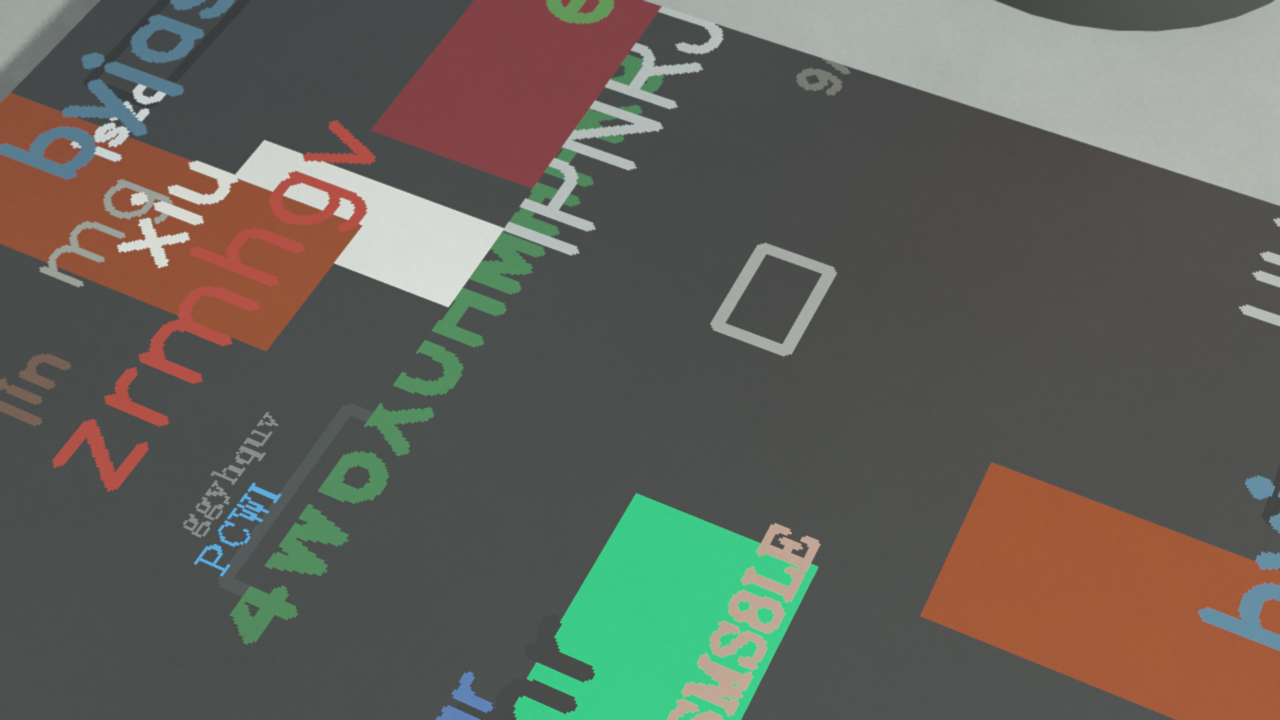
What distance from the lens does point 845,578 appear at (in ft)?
0.753

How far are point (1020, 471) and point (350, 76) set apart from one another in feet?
0.376

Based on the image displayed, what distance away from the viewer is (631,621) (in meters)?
0.226

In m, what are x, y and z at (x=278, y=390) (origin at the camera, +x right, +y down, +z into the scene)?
(-0.047, 0.004, 0.248)

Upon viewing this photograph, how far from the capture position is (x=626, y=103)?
27.9 centimetres

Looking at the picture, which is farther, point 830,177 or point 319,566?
point 830,177

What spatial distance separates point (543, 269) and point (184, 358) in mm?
49

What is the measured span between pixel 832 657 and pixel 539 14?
0.116 meters

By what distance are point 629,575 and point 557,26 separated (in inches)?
3.81

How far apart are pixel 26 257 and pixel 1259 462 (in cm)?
16.5

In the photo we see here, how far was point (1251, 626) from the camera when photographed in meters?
0.225

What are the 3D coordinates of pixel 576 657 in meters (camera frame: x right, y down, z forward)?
(-0.007, 0.035, 0.224)

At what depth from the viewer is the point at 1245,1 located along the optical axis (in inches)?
11.86

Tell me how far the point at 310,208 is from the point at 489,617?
0.071 m

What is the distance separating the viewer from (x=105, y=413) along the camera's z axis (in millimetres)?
246

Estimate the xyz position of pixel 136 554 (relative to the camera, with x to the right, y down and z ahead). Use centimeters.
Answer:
(-6.1, 2.4, 23.3)

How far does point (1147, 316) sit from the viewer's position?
0.253 meters

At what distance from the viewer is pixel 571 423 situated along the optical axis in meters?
0.244

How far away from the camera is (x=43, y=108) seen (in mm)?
280
